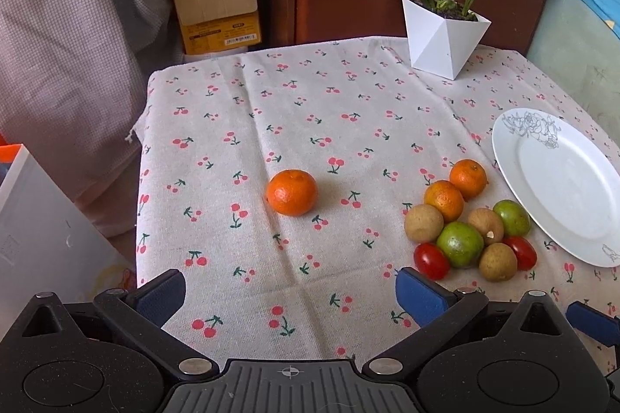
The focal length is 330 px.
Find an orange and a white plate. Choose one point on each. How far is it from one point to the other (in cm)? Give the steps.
Orange: pixel (291, 190), depth ≈ 20.4 cm
White plate: pixel (569, 188), depth ≈ 23.6 cm
Offset in the image plane ≈ 27.6 cm
Depth offset = 23.6 - 20.4 = 3.2 cm
Total distance = √(offset in the image plane² + depth offset²) = √(27.6² + 3.2²) = 27.8 cm
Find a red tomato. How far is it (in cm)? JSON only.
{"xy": [432, 262], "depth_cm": 18.4}
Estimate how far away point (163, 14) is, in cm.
39.5
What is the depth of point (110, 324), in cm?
7.4
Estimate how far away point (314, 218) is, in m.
0.220
